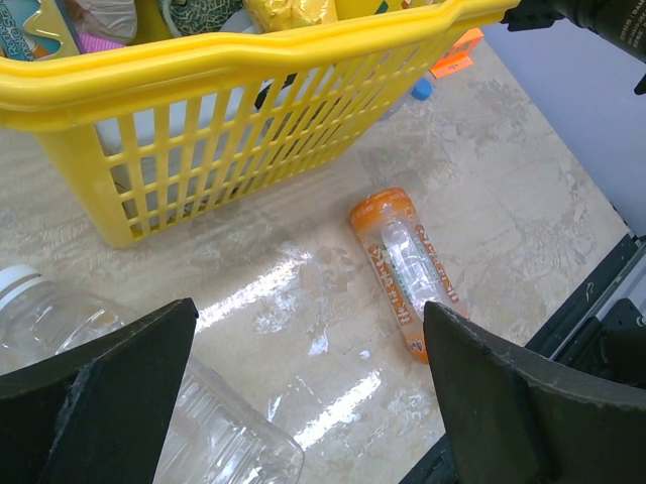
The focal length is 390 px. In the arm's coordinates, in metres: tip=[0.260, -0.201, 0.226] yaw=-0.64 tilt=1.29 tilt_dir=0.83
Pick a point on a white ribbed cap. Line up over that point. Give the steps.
White ribbed cap: at (16, 277)
Going straight down, the gripper lands at: (231, 374)
Error right in the picture ≈ -0.150 m
Error up in the picture ≈ 0.047 m
Picture right, in the arm's axes = (cos(yaw), sin(yaw)) = (cos(-0.64), sin(-0.64)) = (0.802, -0.597)
Picture up, in the arm's axes = (-sin(yaw), cos(yaw)) = (0.597, 0.802)
Move = error right × picture right + error up × picture up = -0.150 × (0.802, -0.597) + 0.047 × (0.597, 0.802) = (-0.092, 0.127) m
Goal = tip + move = (0.260, -0.201) + (-0.092, 0.127) = (0.168, -0.074) m
Length of the move = √((-0.092)² + 0.127²) = 0.157 m
Lined up already (within 0.02 m)? 0.157 ≥ 0.02, so no
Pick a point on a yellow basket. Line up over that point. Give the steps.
Yellow basket: at (159, 133)
Going straight down, the gripper lands at: (231, 374)
Error right in the picture ≈ -0.068 m
Error up in the picture ≈ 0.089 m
Picture right, in the arm's axes = (cos(yaw), sin(yaw)) = (cos(-0.64), sin(-0.64)) = (0.802, -0.597)
Picture up, in the arm's axes = (-sin(yaw), cos(yaw)) = (0.597, 0.802)
Move = error right × picture right + error up × picture up = -0.068 × (0.802, -0.597) + 0.089 × (0.597, 0.802) = (-0.001, 0.112) m
Goal = tip + move = (0.260, -0.201) + (-0.001, 0.112) = (0.259, -0.089) m
Length of the move = √((-0.001)² + 0.112²) = 0.112 m
Lined up already (within 0.02 m)? 0.112 ≥ 0.02, so no
